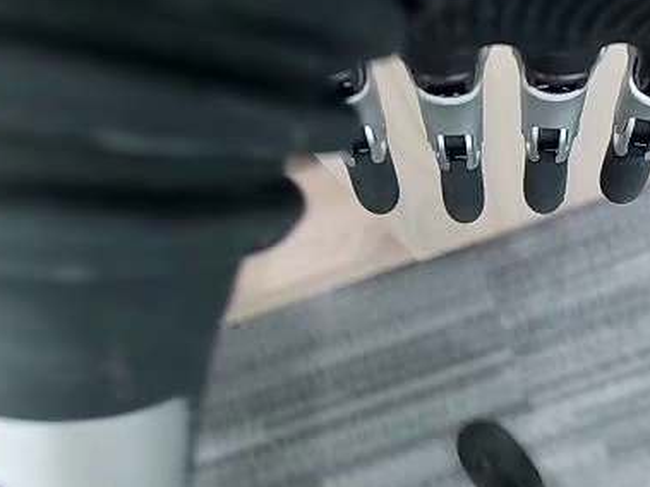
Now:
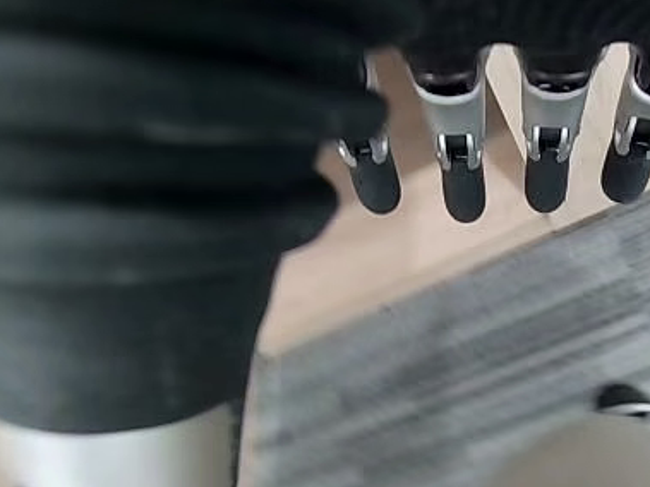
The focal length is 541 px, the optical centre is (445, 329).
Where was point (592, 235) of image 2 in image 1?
[459, 266]
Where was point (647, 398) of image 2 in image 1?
[509, 436]
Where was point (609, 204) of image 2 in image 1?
[479, 238]
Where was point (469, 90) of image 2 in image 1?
on the gripper
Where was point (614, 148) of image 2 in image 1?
on the gripper
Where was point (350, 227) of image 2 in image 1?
hidden
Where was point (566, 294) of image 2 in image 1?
[433, 325]
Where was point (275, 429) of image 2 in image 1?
hidden
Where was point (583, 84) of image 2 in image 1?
on the gripper
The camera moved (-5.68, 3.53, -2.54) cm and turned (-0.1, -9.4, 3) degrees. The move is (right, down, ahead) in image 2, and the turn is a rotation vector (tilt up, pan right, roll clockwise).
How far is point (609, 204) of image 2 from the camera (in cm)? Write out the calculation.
Same point in image 1: (479, 238)
Lens distortion: small
With the camera's turn undone = (479, 238) rotated by (0.1, 9.4, -3) degrees = (565, 231)
Disparity in x = 565 − 609 = -44 px
Pixels from centre = 565 − 445 = 120 px
Depth = (focal length × move right − pixels from centre × move ahead) ÷ disparity = (541 × (-5.68) − 120 × (-2.54)) ÷ (-44) = (-3072.88 − (-304.8)) ÷ (-44) = -2768.08 ÷ (-44) = 62.9 cm
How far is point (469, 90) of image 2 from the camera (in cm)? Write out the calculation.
Same point in image 1: it moves with the camera, so can't triangulate
Depth by eye ≈ 12.5 cm
